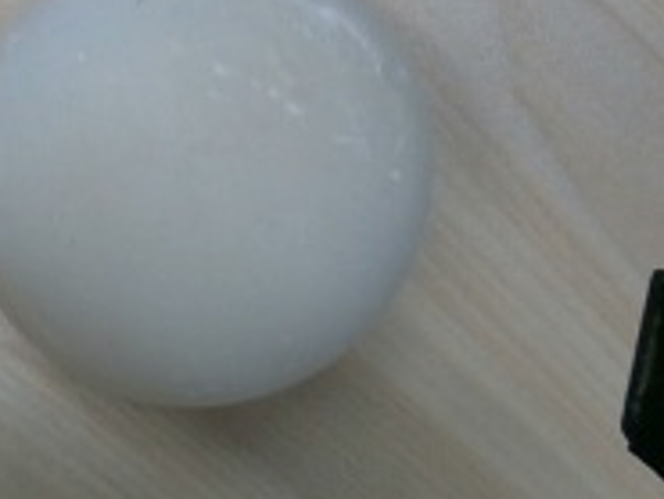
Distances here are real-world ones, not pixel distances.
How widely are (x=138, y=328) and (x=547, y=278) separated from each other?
8.5cm

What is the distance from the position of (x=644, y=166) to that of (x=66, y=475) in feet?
0.40

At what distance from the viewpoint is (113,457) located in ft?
0.46

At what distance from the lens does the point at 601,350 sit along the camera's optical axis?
161mm

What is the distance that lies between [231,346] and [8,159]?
0.124 ft

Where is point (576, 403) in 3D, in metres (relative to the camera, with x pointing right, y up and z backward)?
(0.046, -0.030, -0.162)

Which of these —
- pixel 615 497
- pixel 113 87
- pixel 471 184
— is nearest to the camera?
pixel 113 87

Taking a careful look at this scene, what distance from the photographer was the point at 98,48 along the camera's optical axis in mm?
93

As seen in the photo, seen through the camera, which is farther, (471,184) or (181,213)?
(471,184)

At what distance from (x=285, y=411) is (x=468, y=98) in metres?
0.07

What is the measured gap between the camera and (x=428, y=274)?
0.488 ft

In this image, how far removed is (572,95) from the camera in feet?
0.49

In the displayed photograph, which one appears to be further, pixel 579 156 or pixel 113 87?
pixel 579 156

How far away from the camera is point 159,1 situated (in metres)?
0.10

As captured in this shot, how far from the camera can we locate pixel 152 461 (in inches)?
5.57

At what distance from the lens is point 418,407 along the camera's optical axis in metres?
0.15

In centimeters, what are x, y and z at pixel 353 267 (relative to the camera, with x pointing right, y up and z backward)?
(0.2, -0.2, -10.7)

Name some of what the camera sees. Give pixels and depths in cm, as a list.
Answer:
- ball [192,166]: 9.7 cm
